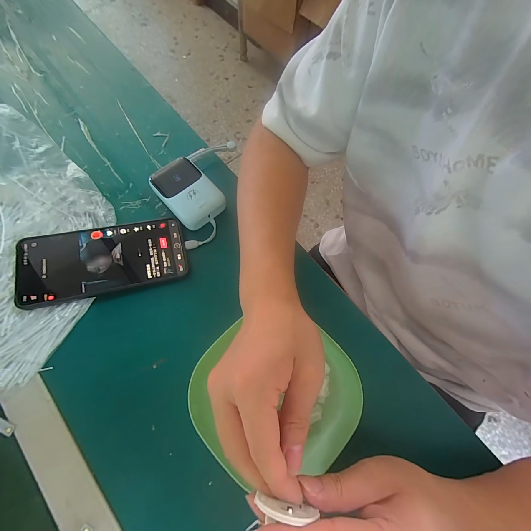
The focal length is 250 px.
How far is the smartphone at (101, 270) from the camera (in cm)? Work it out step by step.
Opposite edges: (15, 275), (185, 248)
Actual span parallel to the image plane: about 18.8 cm
Apparent span = sqrt((185 - 15)^2 + (275 - 248)^2) = 172 px
Depth = focal length * actual span / apparent span = 250 * 18.8 / 172 = 27.3 cm
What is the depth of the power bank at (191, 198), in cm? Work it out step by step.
Opposite edges: (165, 165), (212, 218)
Actual span parallel to the image plane: about 8.8 cm
Apparent span = sqrt((212 - 165)^2 + (218 - 165)^2) = 71 px
Depth = focal length * actual span / apparent span = 250 * 8.8 / 71 = 31.0 cm
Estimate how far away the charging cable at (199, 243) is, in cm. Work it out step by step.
Opposite edges: (186, 249), (215, 222)
Actual span parallel to the image plane: about 4.9 cm
Apparent span = sqrt((215 - 186)^2 + (249 - 222)^2) = 40 px
Depth = focal length * actual span / apparent span = 250 * 4.9 / 40 = 30.6 cm
